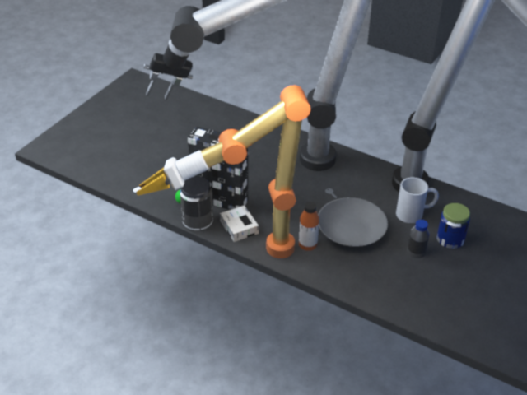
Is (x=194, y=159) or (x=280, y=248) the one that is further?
(x=280, y=248)

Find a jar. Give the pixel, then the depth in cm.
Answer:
(454,225), 197.9 cm

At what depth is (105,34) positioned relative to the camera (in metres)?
4.244

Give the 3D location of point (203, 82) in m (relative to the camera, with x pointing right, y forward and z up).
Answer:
(-0.298, 3.899, 0.573)

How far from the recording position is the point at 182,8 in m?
1.931

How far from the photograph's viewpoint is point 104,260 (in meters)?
2.988

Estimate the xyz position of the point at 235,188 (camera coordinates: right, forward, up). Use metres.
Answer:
(-0.076, 2.080, 0.023)

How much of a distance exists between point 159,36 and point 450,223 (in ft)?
8.678

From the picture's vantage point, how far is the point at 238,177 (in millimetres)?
2048

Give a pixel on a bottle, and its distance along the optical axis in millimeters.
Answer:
(418, 239), 1966 millimeters

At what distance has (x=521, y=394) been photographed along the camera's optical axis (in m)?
2.553

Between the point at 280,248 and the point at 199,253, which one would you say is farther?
the point at 199,253

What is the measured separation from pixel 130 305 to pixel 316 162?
0.987m

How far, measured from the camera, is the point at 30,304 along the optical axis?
9.255 ft

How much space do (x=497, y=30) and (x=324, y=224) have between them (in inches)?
105.53

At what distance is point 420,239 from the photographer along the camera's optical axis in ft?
6.441

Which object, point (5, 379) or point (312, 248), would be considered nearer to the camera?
point (312, 248)

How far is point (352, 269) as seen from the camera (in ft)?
6.495

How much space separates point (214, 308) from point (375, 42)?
1.956 m
